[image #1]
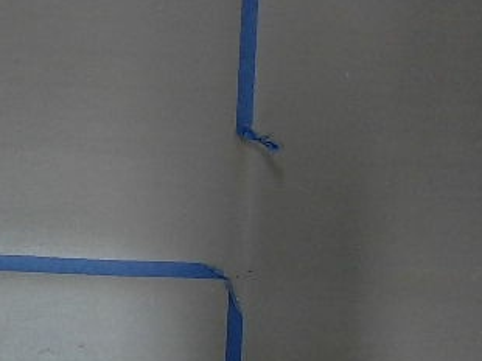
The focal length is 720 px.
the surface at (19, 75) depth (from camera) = 44 centimetres
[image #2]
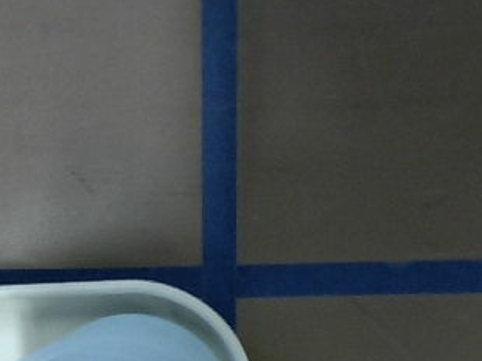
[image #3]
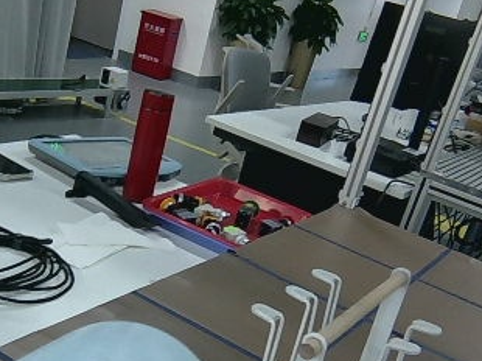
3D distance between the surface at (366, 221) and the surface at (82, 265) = 60 centimetres
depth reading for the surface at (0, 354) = 71 centimetres
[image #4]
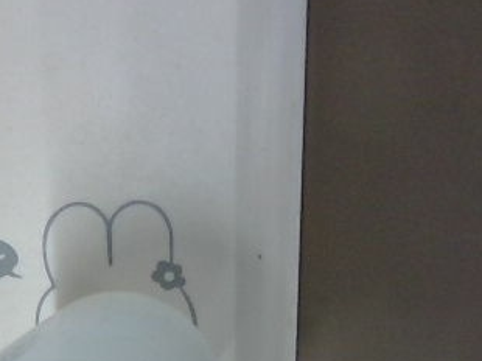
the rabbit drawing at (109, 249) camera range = 23 centimetres
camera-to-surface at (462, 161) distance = 23 centimetres
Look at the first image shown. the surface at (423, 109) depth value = 46 centimetres
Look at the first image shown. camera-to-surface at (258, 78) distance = 45 centimetres
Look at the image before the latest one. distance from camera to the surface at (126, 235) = 127 centimetres
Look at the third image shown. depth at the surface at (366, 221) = 146 centimetres
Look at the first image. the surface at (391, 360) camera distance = 46 centimetres
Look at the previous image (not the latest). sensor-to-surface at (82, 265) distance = 112 centimetres
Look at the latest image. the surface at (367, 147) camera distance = 23 centimetres
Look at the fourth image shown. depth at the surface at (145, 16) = 22 centimetres
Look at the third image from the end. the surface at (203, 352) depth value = 20 centimetres
